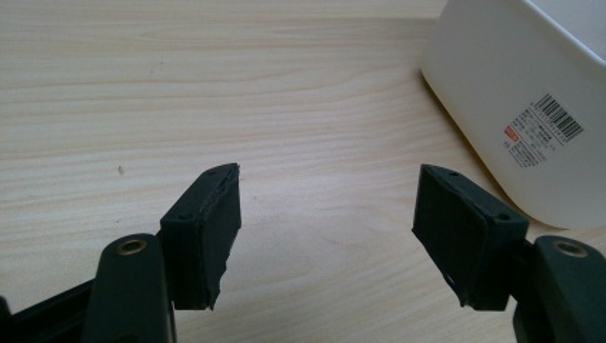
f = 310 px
> Does the sticker have a width larger than 2 cm?
Yes
